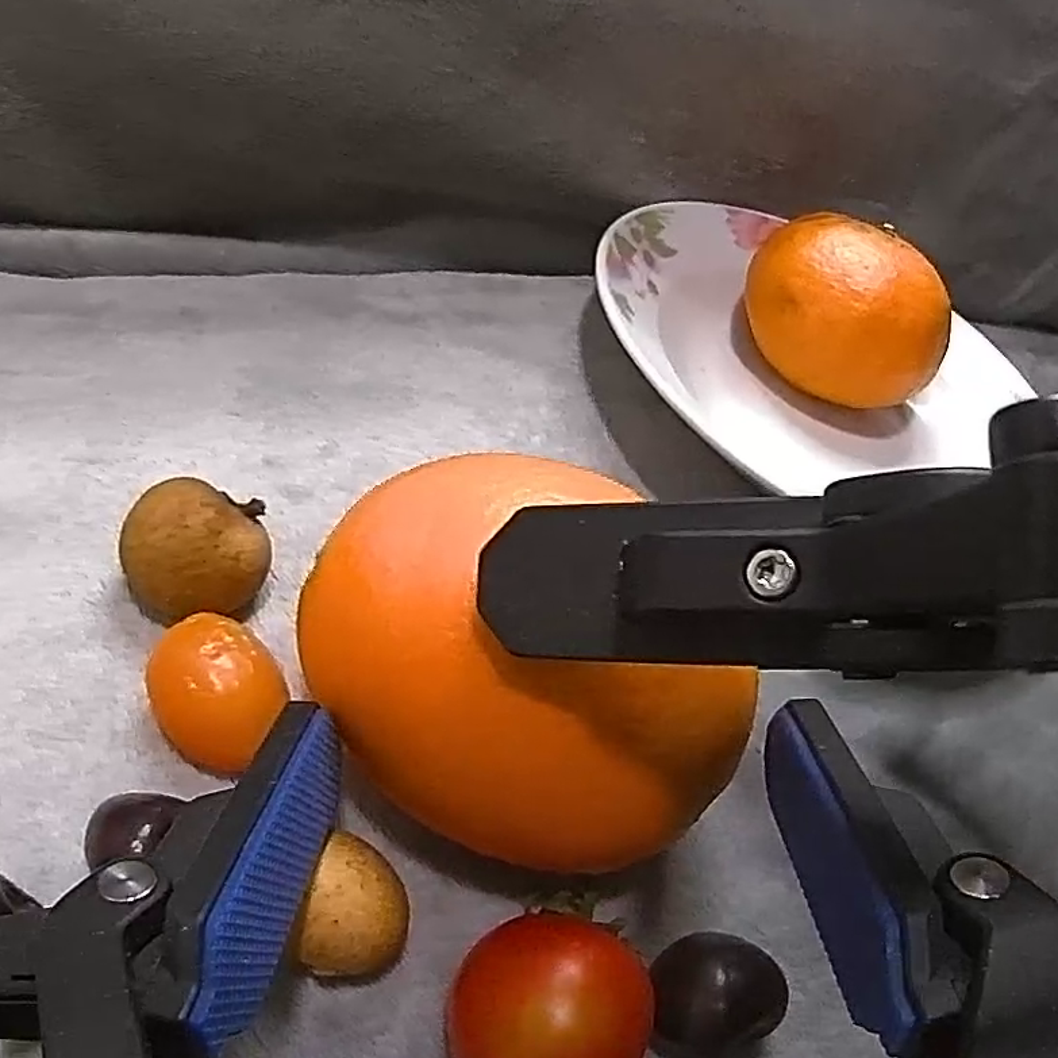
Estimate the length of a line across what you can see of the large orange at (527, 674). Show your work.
Real size ≈ 6.9 cm
Opposite edges: (395, 477), (648, 856)
Size in the image = √((648 - 395)² + (856 - 477)²) = 456 px
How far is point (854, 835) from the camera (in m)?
0.082
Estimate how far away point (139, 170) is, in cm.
20.7
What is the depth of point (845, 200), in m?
0.308
